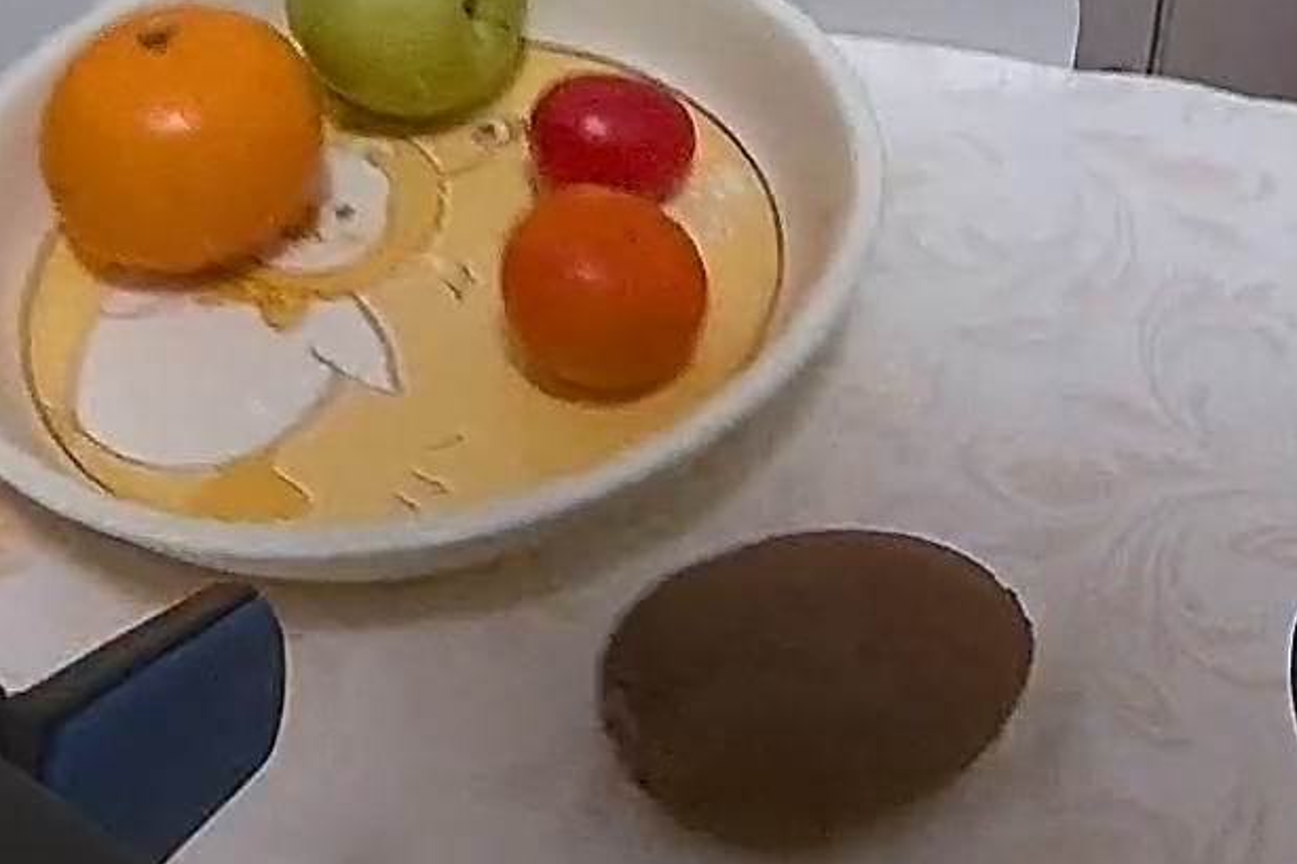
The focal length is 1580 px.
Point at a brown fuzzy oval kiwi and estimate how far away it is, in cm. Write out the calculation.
Location: (818, 685)
Edges: (753, 544), (886, 822)
Apparent span = √((886 - 753)² + (822 - 544)²) = 308 px
Actual span ≈ 4.7 cm
Depth = focal length · actual span / apparent span = 1580 · 4.7 / 308 = 24.1 cm
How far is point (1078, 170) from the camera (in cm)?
36.4
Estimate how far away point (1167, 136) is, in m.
0.374
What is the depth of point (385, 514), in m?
0.279
